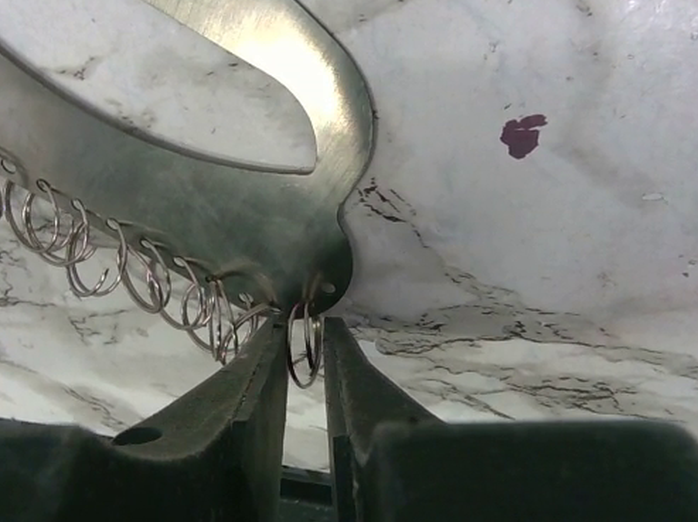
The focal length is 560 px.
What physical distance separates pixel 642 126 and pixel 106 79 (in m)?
0.11

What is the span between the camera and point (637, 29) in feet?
0.31

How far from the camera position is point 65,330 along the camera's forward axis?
0.19 metres

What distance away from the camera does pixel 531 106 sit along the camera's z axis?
0.11 m

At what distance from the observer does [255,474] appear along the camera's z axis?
0.09 meters

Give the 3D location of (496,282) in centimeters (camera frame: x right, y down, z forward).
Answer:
(3.5, 0.5, 13.5)

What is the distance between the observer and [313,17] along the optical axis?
10.4cm

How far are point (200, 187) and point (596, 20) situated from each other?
0.297 feet

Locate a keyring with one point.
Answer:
(305, 368)

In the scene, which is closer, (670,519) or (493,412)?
(670,519)

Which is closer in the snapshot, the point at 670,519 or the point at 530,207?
the point at 670,519

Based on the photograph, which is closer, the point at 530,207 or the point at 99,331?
the point at 530,207

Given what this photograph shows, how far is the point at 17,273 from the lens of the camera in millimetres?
175

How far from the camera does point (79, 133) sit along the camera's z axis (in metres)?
0.13

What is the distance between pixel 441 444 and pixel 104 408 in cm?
22.0

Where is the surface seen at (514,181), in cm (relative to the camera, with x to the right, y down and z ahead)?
(3.4, -1.6, 11.7)

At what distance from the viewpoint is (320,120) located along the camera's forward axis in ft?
0.38

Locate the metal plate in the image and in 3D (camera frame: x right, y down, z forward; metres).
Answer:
[196, 200], at (-0.038, -0.015, 0.137)

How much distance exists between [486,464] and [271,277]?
4.77 inches
